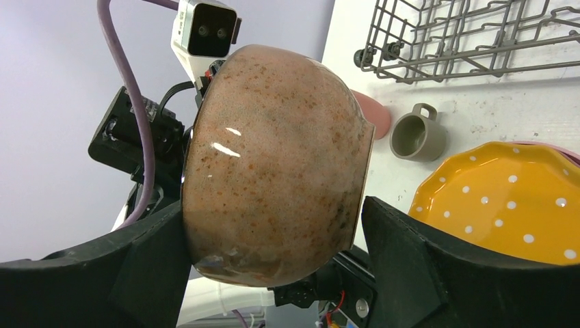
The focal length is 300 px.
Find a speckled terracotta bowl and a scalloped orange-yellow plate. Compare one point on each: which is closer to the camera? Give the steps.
Speckled terracotta bowl: pixel (280, 143), depth ≈ 10.8 cm
Scalloped orange-yellow plate: pixel (498, 197), depth ≈ 30.1 cm
Comparison: 10.8 < 30.1
Closer to the camera: speckled terracotta bowl
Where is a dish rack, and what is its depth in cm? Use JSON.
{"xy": [438, 40], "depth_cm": 45.9}
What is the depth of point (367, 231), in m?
0.14
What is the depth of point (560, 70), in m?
0.31
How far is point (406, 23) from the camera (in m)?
0.50
